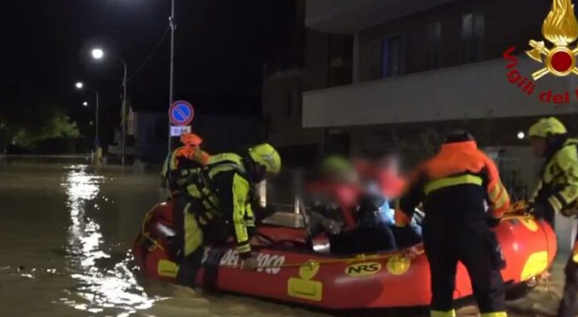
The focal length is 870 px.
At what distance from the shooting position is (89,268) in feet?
37.2

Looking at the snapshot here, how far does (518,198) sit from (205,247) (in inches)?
262

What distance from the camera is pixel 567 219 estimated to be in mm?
11693

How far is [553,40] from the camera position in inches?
679

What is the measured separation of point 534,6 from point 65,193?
587 inches

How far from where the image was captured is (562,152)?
793 centimetres

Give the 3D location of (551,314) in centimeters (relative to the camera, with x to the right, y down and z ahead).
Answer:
(255, 152, 848)

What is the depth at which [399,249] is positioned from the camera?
329 inches

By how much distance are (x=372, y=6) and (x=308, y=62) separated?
47.8ft

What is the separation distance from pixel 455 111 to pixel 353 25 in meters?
7.33

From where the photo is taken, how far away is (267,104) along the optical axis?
1779 inches

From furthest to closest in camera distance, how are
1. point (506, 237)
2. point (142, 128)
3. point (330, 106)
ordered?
1. point (142, 128)
2. point (330, 106)
3. point (506, 237)

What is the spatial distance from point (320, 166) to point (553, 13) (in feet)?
23.8

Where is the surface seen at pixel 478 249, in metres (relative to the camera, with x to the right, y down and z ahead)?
(1.46, 0.70, 6.69)

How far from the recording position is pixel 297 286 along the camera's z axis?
8.41 metres

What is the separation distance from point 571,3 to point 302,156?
12.5 m

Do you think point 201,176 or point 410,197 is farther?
point 201,176

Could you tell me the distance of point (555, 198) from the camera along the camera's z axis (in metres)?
7.88

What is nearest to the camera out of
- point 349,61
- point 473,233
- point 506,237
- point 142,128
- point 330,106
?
point 473,233

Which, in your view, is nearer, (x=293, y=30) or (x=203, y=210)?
(x=203, y=210)

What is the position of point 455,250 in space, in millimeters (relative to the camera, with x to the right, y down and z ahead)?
(1293, 717, 6786)

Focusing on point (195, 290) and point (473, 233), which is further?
point (195, 290)

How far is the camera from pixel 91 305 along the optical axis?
28.9ft
